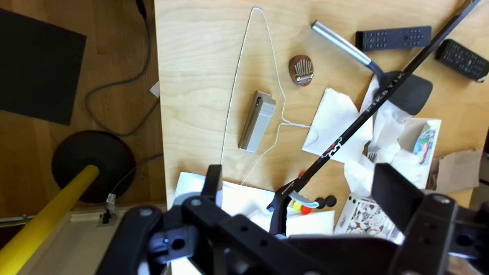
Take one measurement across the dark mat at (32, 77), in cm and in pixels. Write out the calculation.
True span: about 40.0 cm
Opposite edges: (26, 116), (43, 21)
Span in pixels = sqrt((43 - 26)^2 + (116 - 21)^2) = 97 px
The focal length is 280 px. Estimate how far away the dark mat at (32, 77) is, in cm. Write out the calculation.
Distance from the camera = focal length * true span / span in pixels = 280 * 40.0 / 97 = 115.5 cm
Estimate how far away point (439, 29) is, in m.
0.679
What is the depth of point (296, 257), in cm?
7.6
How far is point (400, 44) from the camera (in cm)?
65.2
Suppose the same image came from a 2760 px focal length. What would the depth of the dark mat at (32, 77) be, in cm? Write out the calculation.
Distance from the camera = focal length * true span / span in pixels = 2760 * 40.0 / 97 = 1138.1 cm
